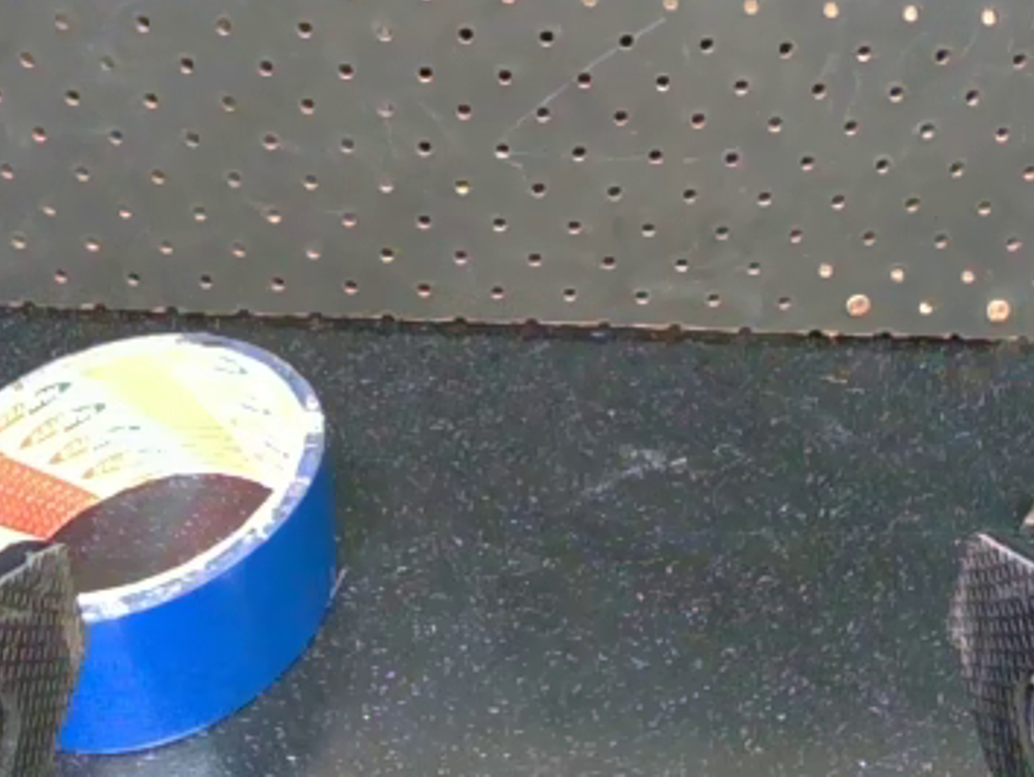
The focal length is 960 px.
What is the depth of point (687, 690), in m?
0.233
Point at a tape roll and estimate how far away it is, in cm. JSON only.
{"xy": [144, 457], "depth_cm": 27.1}
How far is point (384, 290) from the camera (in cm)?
34.0
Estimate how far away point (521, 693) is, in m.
0.231
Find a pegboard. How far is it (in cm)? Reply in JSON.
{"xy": [708, 27], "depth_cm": 30.2}
